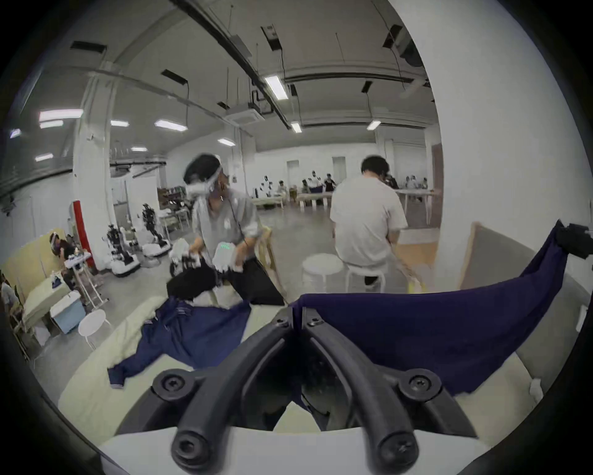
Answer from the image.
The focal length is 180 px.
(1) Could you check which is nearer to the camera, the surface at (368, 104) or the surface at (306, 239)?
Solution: surface at (306, 239)
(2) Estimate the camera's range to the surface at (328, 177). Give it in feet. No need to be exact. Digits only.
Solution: 27
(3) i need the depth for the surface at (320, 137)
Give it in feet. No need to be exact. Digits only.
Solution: 24
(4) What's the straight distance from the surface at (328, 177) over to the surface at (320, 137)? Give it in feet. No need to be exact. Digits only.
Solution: 7
